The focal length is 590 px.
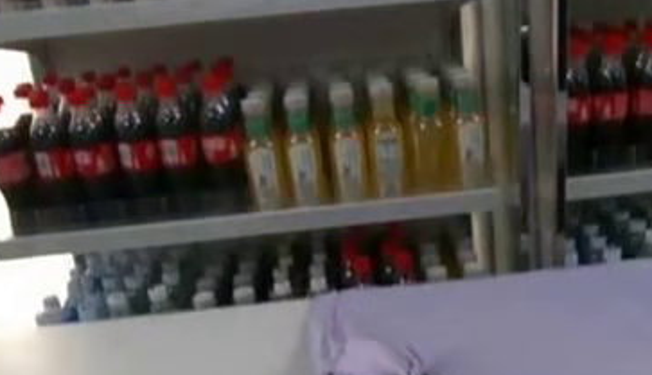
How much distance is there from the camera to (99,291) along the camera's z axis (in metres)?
1.220

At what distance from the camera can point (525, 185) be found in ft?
3.064

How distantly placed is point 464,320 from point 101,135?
30.66 inches

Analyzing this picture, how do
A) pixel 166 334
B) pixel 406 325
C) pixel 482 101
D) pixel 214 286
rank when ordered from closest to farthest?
pixel 406 325 → pixel 166 334 → pixel 482 101 → pixel 214 286

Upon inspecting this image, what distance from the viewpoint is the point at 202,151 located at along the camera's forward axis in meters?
1.045

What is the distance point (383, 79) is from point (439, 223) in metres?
0.363

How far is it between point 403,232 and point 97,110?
0.610 meters

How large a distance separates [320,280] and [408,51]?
552 millimetres

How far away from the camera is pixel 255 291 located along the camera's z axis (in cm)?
112.9

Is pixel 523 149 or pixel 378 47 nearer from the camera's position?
pixel 523 149

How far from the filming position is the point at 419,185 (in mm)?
1054

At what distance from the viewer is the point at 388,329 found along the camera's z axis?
44.2cm

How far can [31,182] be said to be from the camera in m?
1.055

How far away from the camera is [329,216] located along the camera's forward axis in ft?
3.388

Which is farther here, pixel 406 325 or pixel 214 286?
pixel 214 286

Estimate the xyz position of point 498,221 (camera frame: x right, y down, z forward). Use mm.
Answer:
(310, 61, 1041)

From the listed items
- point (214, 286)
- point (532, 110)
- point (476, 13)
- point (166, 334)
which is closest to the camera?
point (166, 334)

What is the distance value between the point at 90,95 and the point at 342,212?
0.473 meters

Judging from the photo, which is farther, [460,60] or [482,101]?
[460,60]

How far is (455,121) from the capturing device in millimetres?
1031

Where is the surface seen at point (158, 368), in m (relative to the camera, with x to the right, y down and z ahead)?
(-0.123, 0.134, 0.437)

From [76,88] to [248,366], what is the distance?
85.9cm

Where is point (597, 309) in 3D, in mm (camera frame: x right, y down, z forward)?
(208, 93, 431)
